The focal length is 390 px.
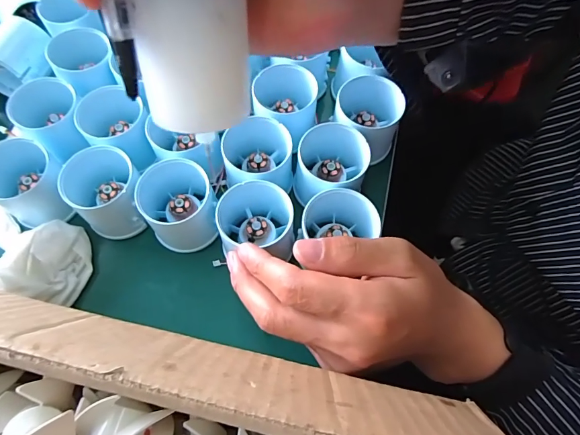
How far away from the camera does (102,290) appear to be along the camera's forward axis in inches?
11.03

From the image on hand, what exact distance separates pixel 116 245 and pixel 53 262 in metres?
0.044

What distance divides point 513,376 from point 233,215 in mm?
213

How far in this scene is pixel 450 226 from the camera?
1.704 ft

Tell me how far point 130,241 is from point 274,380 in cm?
17.9

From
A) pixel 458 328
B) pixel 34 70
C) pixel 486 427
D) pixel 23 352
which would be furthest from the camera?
pixel 34 70

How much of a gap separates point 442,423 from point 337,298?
0.233 feet

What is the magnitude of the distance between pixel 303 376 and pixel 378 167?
0.658ft

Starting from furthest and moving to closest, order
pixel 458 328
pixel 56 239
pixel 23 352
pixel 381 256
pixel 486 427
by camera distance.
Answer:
pixel 56 239, pixel 458 328, pixel 381 256, pixel 486 427, pixel 23 352

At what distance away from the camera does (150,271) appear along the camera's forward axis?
0.949 ft

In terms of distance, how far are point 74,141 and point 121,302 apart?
0.434ft

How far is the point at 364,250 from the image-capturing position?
219mm

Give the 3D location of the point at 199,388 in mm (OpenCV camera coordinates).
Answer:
(-35, 66, 149)

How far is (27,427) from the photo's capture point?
0.498 feet

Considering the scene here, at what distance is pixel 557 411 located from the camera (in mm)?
251

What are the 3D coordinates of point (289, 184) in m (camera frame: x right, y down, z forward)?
(-0.001, -0.027, 0.321)

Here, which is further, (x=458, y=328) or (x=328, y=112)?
(x=328, y=112)

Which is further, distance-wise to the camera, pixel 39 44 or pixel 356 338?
pixel 39 44

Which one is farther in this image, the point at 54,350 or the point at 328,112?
the point at 328,112

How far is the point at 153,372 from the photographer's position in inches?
6.01

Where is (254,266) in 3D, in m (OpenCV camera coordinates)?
(-0.021, 0.028, 0.224)

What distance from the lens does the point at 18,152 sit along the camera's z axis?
0.926 feet

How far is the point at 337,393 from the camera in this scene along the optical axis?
18.0 cm
